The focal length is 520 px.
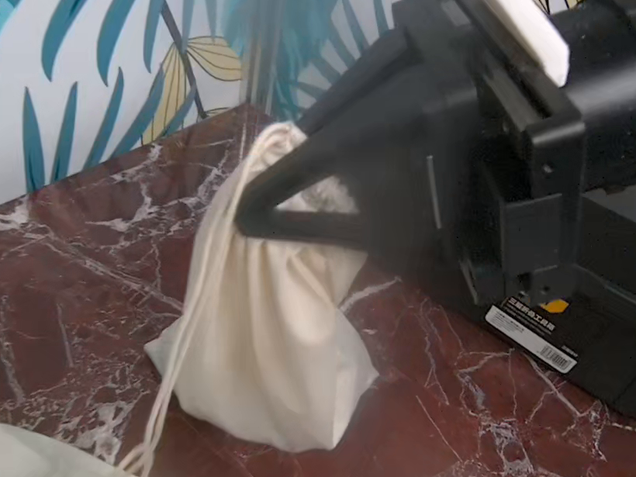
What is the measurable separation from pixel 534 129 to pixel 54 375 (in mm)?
392

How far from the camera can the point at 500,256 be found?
158 mm

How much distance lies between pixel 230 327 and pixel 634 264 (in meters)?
0.339

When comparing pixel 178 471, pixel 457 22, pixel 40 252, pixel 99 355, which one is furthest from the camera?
pixel 40 252

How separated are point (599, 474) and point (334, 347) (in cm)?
33.4

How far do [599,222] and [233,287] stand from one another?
0.326 m

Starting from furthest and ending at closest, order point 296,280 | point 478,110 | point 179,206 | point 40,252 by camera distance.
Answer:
1. point 179,206
2. point 40,252
3. point 296,280
4. point 478,110

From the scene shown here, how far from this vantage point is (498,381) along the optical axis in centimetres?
48.4

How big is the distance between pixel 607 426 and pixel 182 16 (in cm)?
62.1

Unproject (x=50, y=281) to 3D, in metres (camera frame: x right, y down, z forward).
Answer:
(-0.240, 0.036, 0.463)

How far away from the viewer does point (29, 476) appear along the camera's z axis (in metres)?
0.276

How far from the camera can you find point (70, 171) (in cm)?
60.0

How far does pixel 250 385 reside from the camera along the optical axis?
0.248 m

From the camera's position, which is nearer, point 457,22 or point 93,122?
point 457,22

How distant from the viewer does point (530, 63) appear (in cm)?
14.8

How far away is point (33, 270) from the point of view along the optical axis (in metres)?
0.469

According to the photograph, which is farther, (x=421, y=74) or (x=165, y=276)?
(x=165, y=276)

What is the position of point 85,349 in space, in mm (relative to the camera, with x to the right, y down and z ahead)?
(-190, 85, 421)

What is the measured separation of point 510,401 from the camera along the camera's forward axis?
1.547 ft

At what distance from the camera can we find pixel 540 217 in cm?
14.6

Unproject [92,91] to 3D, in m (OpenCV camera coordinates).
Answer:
(-0.252, -0.154, 0.578)

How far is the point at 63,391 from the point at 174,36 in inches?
16.81

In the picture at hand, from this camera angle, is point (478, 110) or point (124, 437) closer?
point (478, 110)
